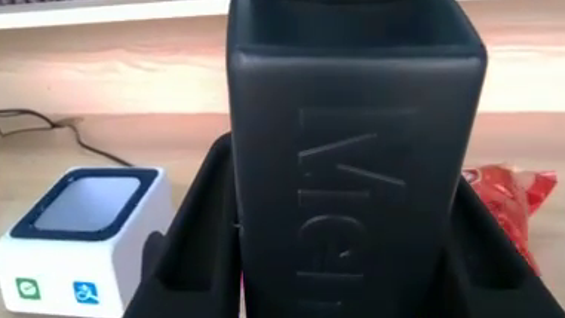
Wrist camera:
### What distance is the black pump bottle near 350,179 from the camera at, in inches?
Depth: 2.9 inches.

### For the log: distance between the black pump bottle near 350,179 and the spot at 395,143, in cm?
Around 0.9 centimeters, point to point.

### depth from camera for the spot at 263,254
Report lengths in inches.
It's roughly 3.3 inches from the lens.

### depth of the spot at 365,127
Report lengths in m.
The spot at 365,127 sits about 0.068 meters away.

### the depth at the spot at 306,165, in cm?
It's roughly 7.2 centimeters from the lens.

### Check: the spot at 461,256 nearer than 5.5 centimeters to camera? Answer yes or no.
no

